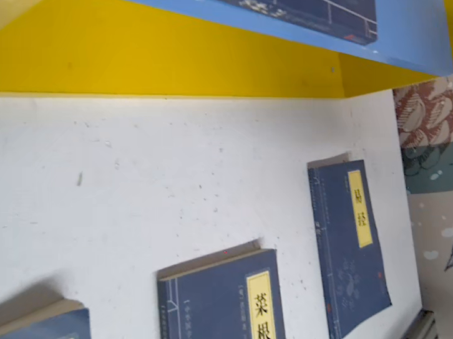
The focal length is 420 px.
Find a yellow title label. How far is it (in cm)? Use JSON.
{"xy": [354, 173], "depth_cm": 55.0}
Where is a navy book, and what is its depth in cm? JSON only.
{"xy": [354, 293], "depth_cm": 50.8}
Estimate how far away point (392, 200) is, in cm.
70.6
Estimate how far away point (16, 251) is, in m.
0.218
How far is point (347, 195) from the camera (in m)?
0.527
